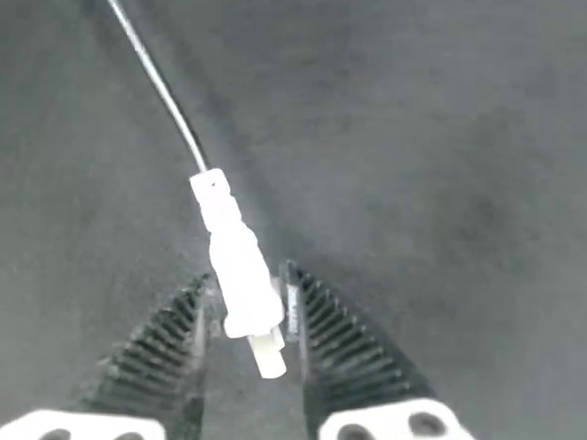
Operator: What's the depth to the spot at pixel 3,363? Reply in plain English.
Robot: Approximately 17.0 centimetres.
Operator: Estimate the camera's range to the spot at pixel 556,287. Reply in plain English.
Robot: Around 16.8 centimetres.
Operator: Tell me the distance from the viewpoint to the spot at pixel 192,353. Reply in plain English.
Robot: I'd say 9.4 centimetres.
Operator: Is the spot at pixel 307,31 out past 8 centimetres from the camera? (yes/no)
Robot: yes
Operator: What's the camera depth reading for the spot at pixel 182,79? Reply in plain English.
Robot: The camera is 12.7 centimetres from the spot at pixel 182,79.
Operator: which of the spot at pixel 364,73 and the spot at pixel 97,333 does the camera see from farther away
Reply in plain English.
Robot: The spot at pixel 97,333, by depth.
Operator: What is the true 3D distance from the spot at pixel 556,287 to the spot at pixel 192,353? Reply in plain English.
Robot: About 13.8 centimetres, straight-line.
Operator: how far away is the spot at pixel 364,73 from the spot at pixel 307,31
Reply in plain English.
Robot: About 2.0 centimetres.
